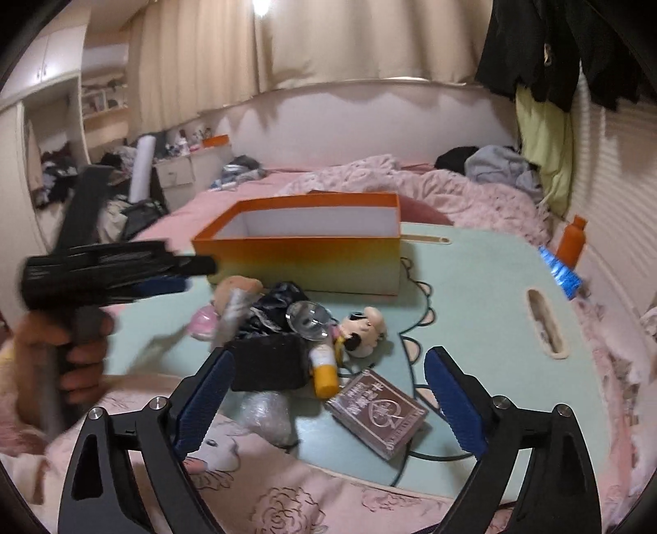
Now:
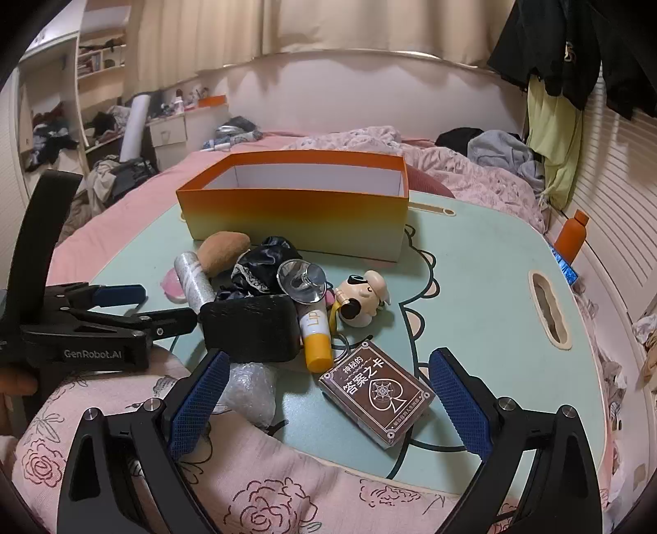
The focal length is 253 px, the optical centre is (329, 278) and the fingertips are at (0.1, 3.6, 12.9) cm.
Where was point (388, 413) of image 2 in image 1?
[387, 429]
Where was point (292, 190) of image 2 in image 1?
[296, 237]
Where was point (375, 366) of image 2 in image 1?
[376, 390]
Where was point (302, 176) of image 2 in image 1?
[305, 220]
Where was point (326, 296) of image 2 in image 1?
[332, 332]
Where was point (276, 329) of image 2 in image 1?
[288, 361]
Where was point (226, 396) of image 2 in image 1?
[247, 419]
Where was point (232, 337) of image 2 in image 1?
[251, 369]
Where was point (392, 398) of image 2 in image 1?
[391, 416]
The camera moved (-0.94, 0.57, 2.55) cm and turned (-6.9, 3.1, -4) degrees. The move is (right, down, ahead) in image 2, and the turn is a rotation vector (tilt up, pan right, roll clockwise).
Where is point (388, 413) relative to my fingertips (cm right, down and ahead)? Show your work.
In image 1: (387, 429)
Lens distortion: noticeable, but triangulation still works here
Without the rotation = (387, 429) rotated by (6.9, -3.1, 4) degrees = (361, 392)
Disparity in x = 361 - 388 = -27 px
Pixels from centre = 361 - 329 = 32 px
Depth = (focal length * move right - pixels from centre * move ahead) / disparity = (253 * (-0.94) - 32 * 2.55) / (-27) = (-237.82 - 81.6) / (-27) = -319.42 / (-27) = 11.8 cm
Right of the camera ~ 3.1 cm
Down from the camera ~ 7.1 cm
Offset = (right, down, depth) - fingertips = (3.1, 7.1, 11.8) - (0.1, 3.6, 12.9) = (3.0, 3.5, -1.1) cm
Would the fingertips close on that exact spot? no
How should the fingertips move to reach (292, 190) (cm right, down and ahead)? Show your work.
In image 1: (296, 237)
Lens distortion: too large to triangulate
Depth by eye ~ 19.8 cm
Right of the camera ~ -3.1 cm
Down from the camera ~ -7.2 cm
Offset = (right, down, depth) - fingertips = (-3.1, -7.2, 19.8) - (0.1, 3.6, 12.9) = (-3.2, -10.8, 6.9) cm
Would the fingertips close on that exact spot? no
